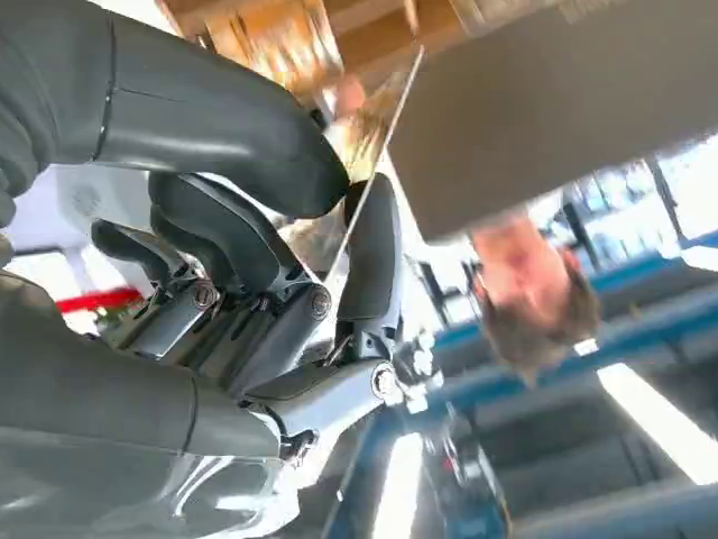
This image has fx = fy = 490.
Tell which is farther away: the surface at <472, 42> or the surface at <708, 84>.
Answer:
The surface at <472, 42>
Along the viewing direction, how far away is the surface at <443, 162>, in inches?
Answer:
13.7in
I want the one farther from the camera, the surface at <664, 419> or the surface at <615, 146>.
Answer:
The surface at <664, 419>
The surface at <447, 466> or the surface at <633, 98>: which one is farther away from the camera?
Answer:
The surface at <447, 466>
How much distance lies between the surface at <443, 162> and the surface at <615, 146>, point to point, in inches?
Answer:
4.4in
